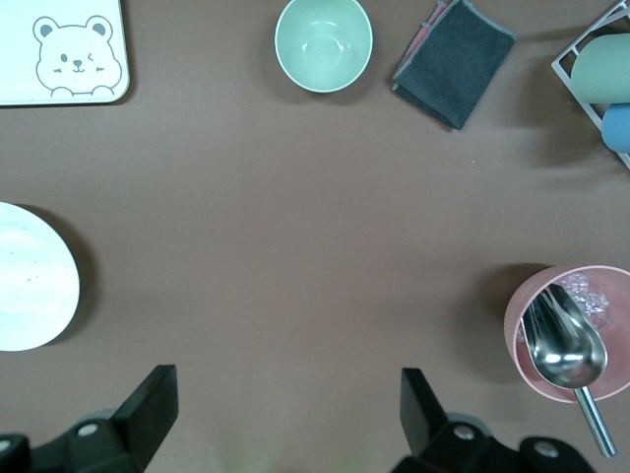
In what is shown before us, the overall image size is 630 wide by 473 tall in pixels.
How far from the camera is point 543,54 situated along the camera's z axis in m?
0.522

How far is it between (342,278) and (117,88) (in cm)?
41.7

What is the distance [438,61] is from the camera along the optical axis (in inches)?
19.87

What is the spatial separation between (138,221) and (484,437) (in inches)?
22.07

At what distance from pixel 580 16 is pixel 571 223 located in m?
0.285

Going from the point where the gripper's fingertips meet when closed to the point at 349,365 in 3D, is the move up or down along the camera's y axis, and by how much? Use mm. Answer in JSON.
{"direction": "down", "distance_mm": 144}

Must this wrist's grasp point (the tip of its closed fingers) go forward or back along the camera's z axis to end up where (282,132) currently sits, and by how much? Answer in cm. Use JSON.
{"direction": "forward", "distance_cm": 37.6}

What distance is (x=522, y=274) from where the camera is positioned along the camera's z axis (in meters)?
0.583

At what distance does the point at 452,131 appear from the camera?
1.775 feet

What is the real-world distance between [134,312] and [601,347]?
2.228ft

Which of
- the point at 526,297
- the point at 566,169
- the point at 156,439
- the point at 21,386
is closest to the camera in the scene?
the point at 156,439

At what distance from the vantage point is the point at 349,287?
0.585m

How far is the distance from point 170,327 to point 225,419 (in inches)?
7.10

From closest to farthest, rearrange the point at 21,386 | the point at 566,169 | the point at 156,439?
the point at 156,439 < the point at 566,169 < the point at 21,386

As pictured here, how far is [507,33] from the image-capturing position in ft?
1.658

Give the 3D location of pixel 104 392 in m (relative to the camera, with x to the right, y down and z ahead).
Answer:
(-0.347, 0.252, 0.616)

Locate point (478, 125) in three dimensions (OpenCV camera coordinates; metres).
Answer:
(0.230, -0.160, 0.540)

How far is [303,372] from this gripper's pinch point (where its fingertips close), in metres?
0.475

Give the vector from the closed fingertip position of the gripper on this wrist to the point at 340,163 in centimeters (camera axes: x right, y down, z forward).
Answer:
(4.3, -16.7, 38.5)

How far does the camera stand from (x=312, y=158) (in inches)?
21.53

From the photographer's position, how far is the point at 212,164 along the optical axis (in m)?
0.547

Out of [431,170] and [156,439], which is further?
[431,170]

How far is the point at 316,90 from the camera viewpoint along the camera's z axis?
19.61 inches

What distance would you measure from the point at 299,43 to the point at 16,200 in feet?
1.537

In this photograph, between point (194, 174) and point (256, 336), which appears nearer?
point (194, 174)

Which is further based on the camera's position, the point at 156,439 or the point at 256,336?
the point at 256,336

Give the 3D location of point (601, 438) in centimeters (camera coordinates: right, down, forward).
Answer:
(38.2, 26.9, 50.9)
